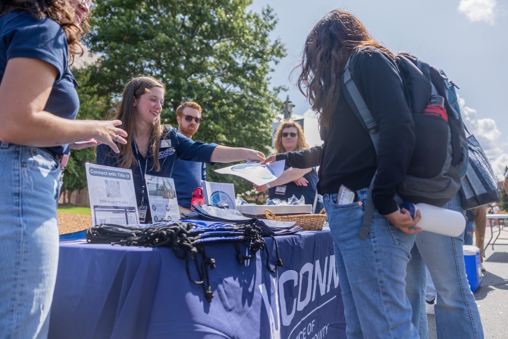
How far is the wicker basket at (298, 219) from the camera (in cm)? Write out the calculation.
Endpoints: (265, 216), (326, 220)
Physical size ≈ 39.6 cm
Apparent size = √((326 − 265)² + (220 − 216)²) = 61 px
Focal length ≈ 380 px
Depth = focal length × physical size ÷ apparent size = 380 × 39.6 ÷ 61 = 246.7 cm
